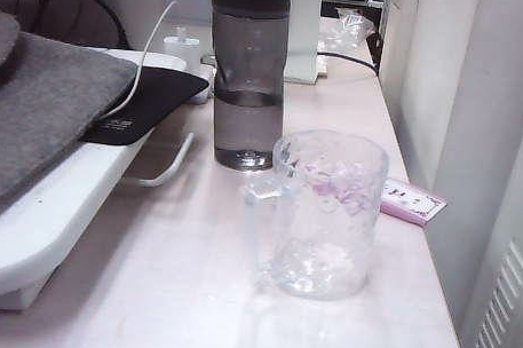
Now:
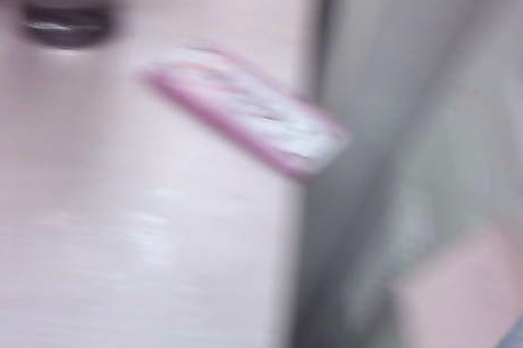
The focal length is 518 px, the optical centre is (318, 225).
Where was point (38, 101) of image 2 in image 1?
[240, 195]
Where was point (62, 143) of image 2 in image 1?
[261, 214]
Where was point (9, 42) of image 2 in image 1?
[215, 169]
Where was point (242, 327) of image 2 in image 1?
[406, 302]
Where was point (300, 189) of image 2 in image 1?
[422, 230]
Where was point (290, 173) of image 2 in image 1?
[413, 222]
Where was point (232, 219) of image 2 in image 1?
[382, 247]
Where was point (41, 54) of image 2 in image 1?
[236, 174]
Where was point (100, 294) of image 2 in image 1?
[306, 285]
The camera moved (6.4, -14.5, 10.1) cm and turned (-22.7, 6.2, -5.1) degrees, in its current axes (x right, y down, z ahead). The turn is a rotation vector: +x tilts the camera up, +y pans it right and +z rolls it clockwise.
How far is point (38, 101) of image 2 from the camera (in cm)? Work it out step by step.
Match in image 1: (240, 195)
Lens distortion: small
Without the rotation = (240, 195) rotated by (22.7, -6.2, 5.1) degrees = (182, -42)
Parallax in x = 182 - 38 = 144 px
Pixels from centre = 182 - 318 = -136 px
Depth = (focal length * move right - pixels from centre * move ahead) / parallax = (518 * 6.4 - (-136) * 10.1) / 144 = (3315.2 - (-1373.6)) / 144 = 4688.8 / 144 = 32.6 cm
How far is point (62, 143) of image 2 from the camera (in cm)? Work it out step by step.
Match in image 1: (261, 214)
Lens distortion: small
Without the rotation = (261, 214) rotated by (22.7, -6.2, 5.1) degrees = (206, -16)
Parallax in y = -16 - 143 = -159 px
Pixels from centre = -16 - 225 = -241 px
Depth = (focal length * move down - pixels from centre * move ahead) / parallax = (518 * (-14.5) - (-241) * 10.1) / (-159) = (-7511 - (-2434.1)) / (-159) = -5076.9 / (-159) = 31.9 cm
